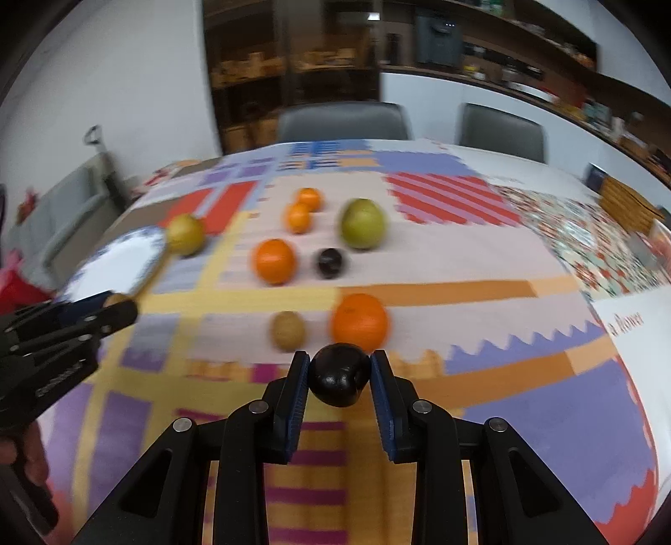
Question: depth of the dark plum at (339,374)
(A) 5.8 centimetres (B) 3.2 centimetres (C) 10.4 centimetres (D) 1.8 centimetres
Answer: (C) 10.4 centimetres

Question: depth of the surface at (394,86)
(A) 147.3 centimetres (B) 82.9 centimetres
Answer: (B) 82.9 centimetres

Question: depth of the surface at (277,94)
(A) 217.9 centimetres (B) 473.5 centimetres (C) 46.1 centimetres (D) 100.3 centimetres
Answer: (D) 100.3 centimetres

Question: depth of the surface at (422,163)
(A) 28.4 centimetres (B) 44.5 centimetres
Answer: (B) 44.5 centimetres

Question: depth of the surface at (167,106)
(A) 59.1 centimetres (B) 106.8 centimetres
Answer: (B) 106.8 centimetres

Question: depth of the surface at (347,246)
(A) 25.5 centimetres (B) 8.2 centimetres (C) 17.4 centimetres (D) 11.9 centimetres
Answer: (A) 25.5 centimetres

